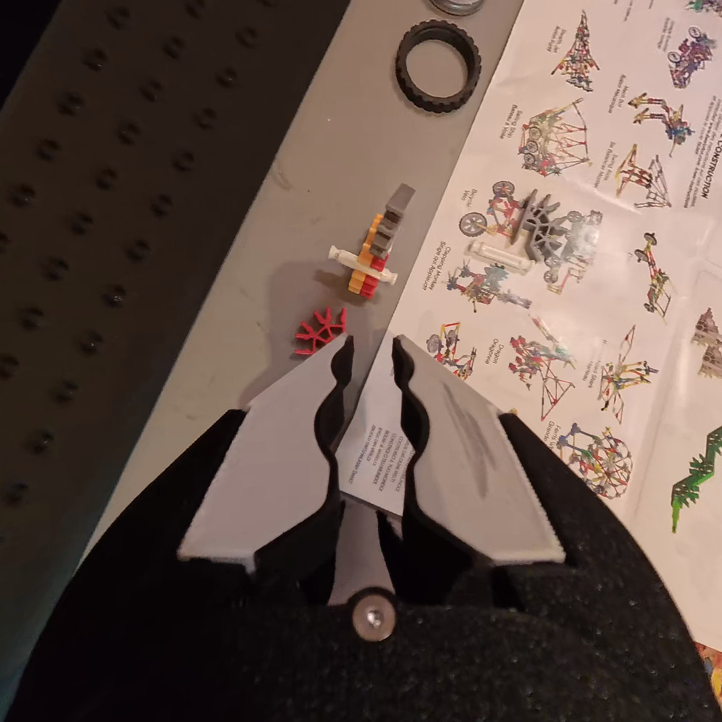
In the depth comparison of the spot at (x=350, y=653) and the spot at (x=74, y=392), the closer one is the spot at (x=350, y=653).
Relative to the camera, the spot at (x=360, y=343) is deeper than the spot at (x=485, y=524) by 4.8 in.
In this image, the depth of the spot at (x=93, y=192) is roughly 6.5 in.
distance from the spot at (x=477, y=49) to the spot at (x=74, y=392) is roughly 10.0 in
